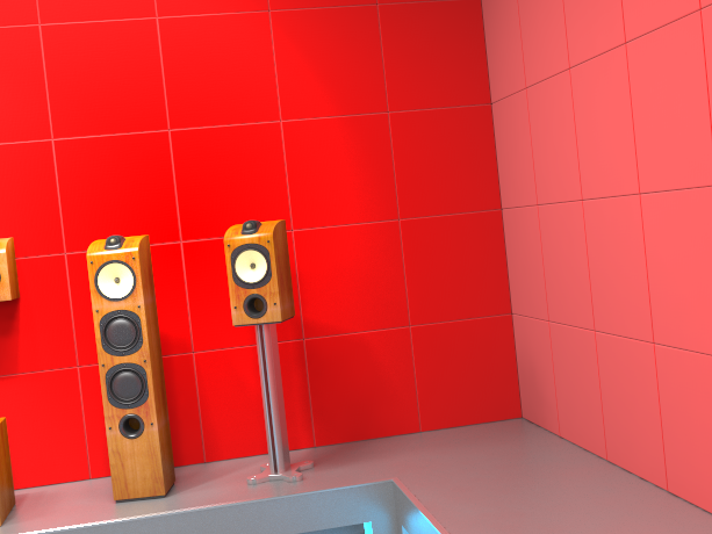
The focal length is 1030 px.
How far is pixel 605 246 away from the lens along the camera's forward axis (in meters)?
3.71

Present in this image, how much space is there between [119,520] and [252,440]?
0.97 metres

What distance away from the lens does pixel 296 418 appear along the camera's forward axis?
186 inches

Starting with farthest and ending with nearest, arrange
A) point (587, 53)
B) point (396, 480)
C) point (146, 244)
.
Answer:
point (146, 244) → point (396, 480) → point (587, 53)

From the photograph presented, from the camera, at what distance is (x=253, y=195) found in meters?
4.67

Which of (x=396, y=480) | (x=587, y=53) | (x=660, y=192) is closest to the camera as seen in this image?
(x=660, y=192)

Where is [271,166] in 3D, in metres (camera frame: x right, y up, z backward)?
(-0.38, 0.46, -4.68)

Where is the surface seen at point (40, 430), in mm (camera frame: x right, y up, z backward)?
(-1375, -710, -4536)

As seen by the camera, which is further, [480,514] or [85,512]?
[85,512]

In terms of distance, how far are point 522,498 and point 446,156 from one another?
1.84 meters

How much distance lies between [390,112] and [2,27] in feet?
5.69

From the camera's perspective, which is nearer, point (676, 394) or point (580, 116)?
point (676, 394)

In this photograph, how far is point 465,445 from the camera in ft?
14.6

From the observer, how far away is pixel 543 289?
4.42 m

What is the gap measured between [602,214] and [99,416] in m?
2.36

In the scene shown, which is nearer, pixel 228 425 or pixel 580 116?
pixel 580 116

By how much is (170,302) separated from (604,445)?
1.98 metres

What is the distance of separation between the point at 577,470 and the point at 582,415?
351 millimetres

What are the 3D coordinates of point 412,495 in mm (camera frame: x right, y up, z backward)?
(206, -825, -3726)

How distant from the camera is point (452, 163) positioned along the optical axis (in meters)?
4.82

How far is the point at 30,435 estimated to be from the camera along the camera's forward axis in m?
4.53

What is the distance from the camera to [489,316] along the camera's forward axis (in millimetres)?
4863

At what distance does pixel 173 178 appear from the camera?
461cm
